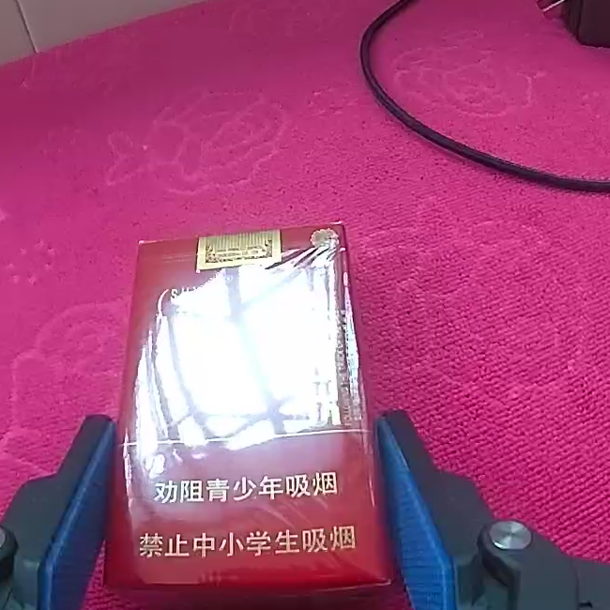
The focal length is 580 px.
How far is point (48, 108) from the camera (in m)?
0.24
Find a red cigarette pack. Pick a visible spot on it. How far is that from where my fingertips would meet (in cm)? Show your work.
Where the fingertips would meet: at (249, 436), depth ≈ 12.9 cm
Red cigarette pack: at (244, 391), depth ≈ 11.4 cm
Forward = object depth - fingertip depth = 11.4 - 12.9 = -1.5 cm
Right of the fingertips ≈ -0.1 cm
Down from the fingertips ≈ -1.4 cm
Total distance = sqrt(forward^2 + right^2 + down^2) = sqrt((-1.5)^2 + (-0.1)^2 + (-1.4)^2) = 2.1 cm
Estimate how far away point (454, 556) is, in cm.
7.2
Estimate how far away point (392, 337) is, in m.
0.14
